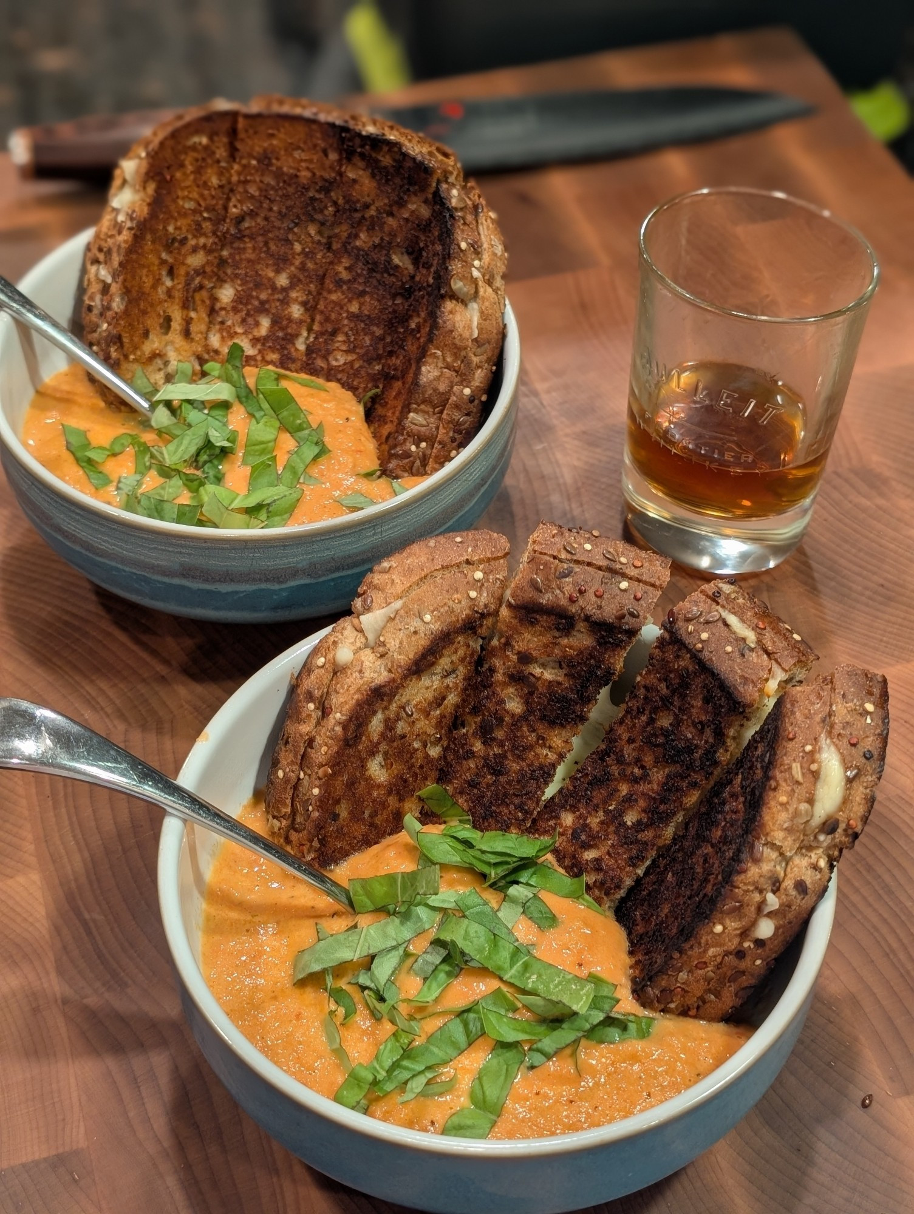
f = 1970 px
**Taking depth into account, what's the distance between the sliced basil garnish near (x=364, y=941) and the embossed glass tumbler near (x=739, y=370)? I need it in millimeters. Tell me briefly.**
Somewhere around 212 mm.

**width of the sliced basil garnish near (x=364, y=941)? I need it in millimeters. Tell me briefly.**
Best guess: 7 mm.

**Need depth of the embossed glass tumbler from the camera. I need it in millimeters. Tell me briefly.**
It's 572 mm away.

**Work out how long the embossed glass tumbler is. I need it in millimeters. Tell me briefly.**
Around 109 mm long.

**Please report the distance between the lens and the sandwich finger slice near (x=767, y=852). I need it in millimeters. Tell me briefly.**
I'd say 448 mm.

